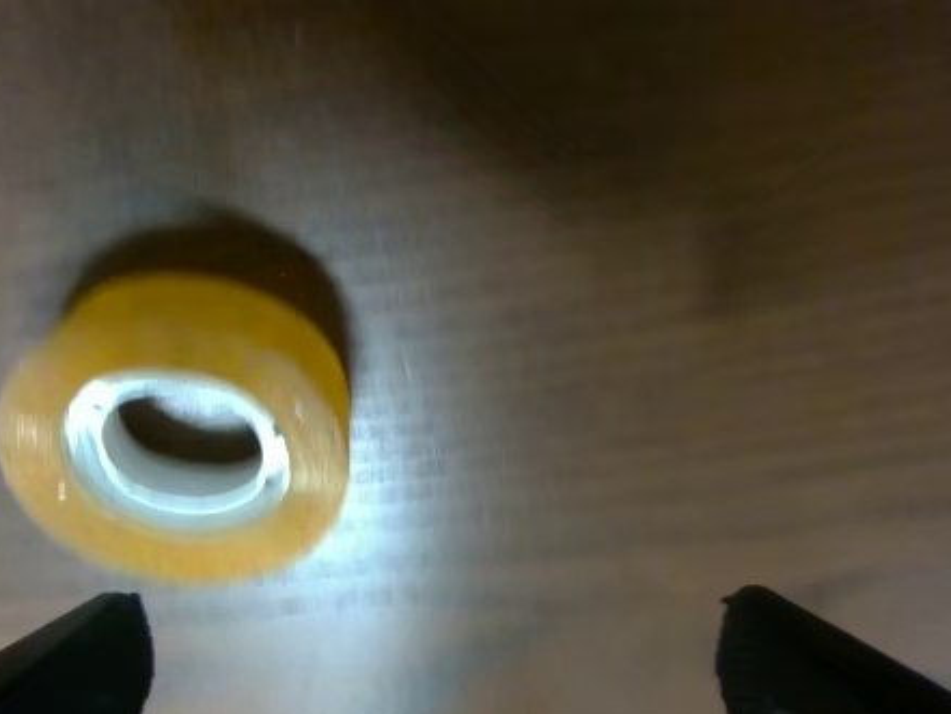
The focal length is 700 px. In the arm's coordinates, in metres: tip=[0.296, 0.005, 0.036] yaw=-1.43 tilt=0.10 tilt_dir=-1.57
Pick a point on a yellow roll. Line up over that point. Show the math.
Yellow roll: pixel (167, 333)
Where the gripper would land: (401, 450)
Error right in the picture: about -0.039 m
Error up in the picture: about 0.031 m
Picture right, in the arm's axes = (cos(yaw), sin(yaw)) = (cos(-1.43), sin(-1.43)) = (0.140, -0.990)
Picture up, in the arm's axes = (-sin(yaw), cos(yaw)) = (0.990, 0.140)
Move = error right * picture right + error up * picture up = -0.039 * (0.140, -0.990) + 0.031 * (0.990, 0.140) = (0.025, 0.043) m
New position = tip + move = (0.296, 0.005) + (0.025, 0.043) = (0.321, 0.048) m
Length of the move = sqrt(0.025^2 + 0.043^2) = 0.050 m
Lined up before moving (within 0.02 m)? 0.050 >= 0.02, so no
